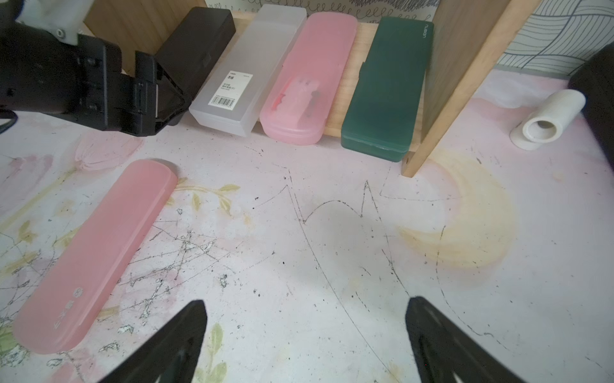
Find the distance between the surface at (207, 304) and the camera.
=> 23.9 cm.
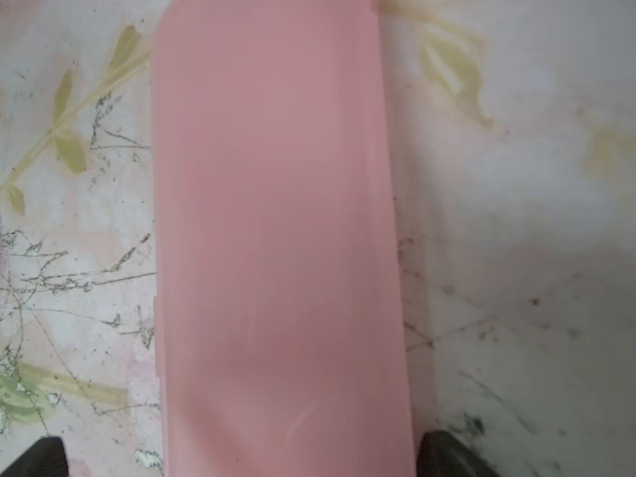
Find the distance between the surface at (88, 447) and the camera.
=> 14.8 cm.
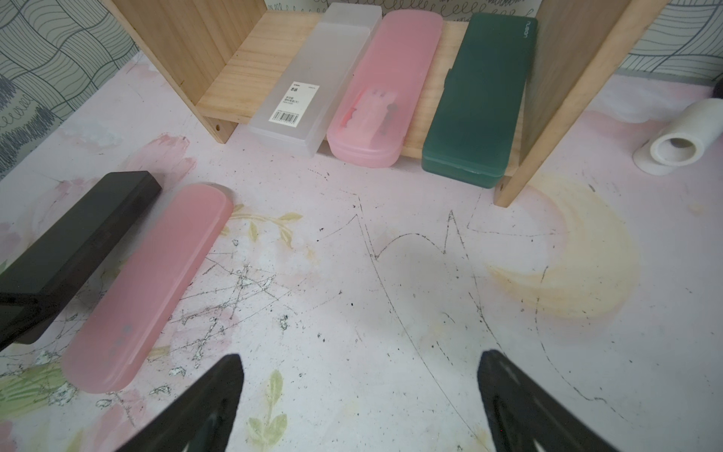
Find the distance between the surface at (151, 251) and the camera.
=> 29.0 cm.
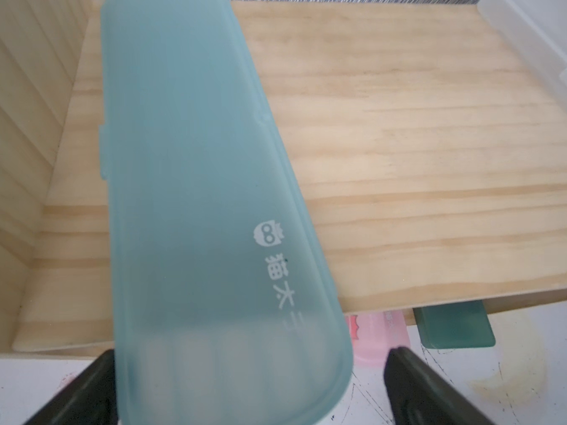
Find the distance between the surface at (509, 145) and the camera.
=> 17.1 cm.
